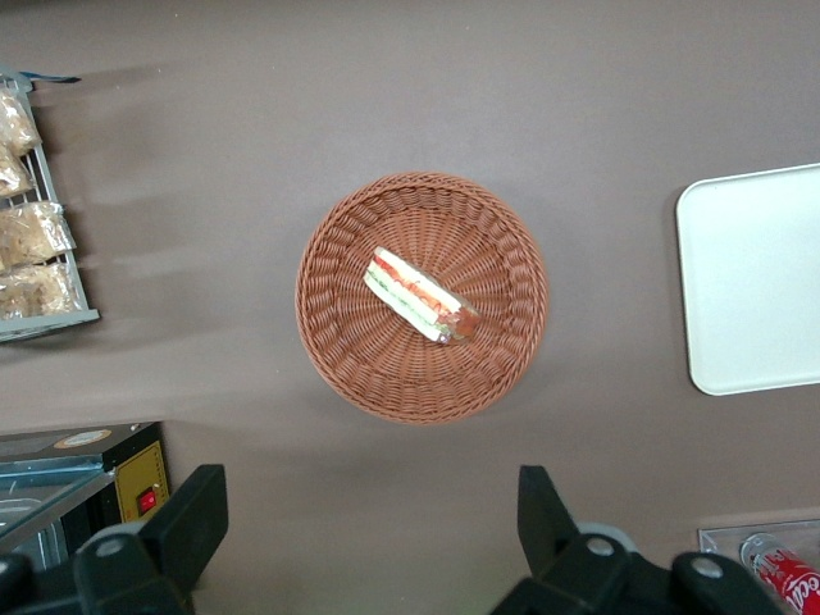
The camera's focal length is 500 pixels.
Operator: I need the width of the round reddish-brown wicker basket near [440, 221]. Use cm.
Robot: About 29.0 cm
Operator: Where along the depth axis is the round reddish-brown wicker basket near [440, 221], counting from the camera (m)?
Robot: About 0.605 m
